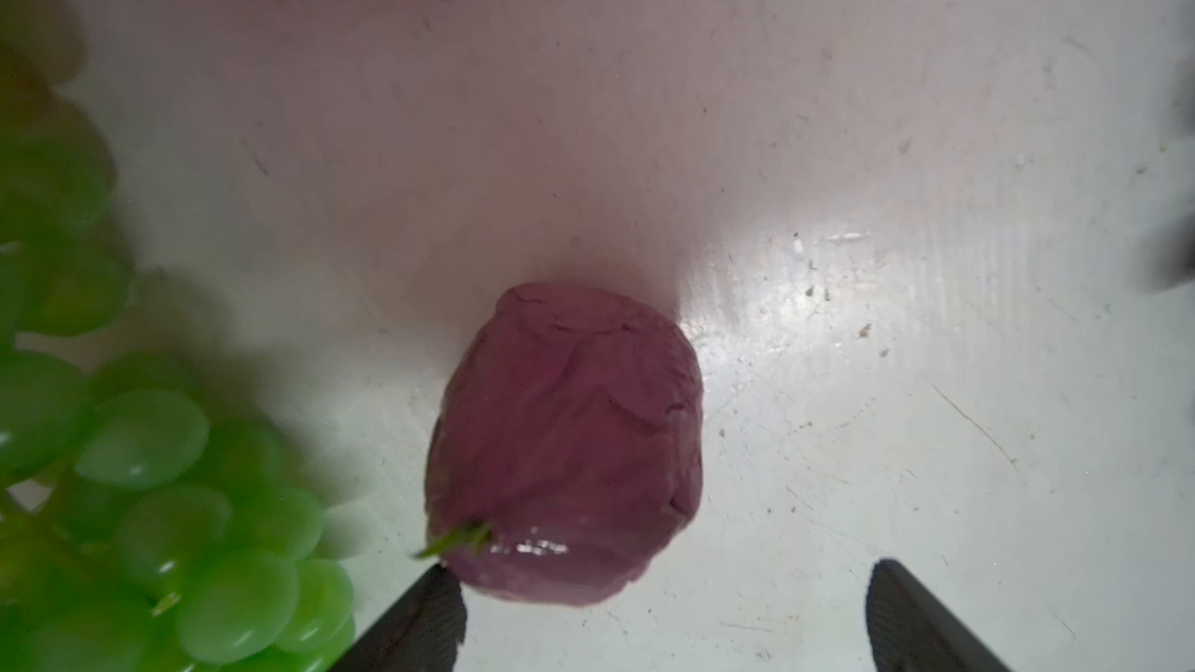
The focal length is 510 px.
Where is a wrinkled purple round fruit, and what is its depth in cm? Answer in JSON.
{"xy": [562, 484], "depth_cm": 8.6}
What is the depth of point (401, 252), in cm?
11.2
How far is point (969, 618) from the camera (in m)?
0.193
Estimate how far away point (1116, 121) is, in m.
0.116
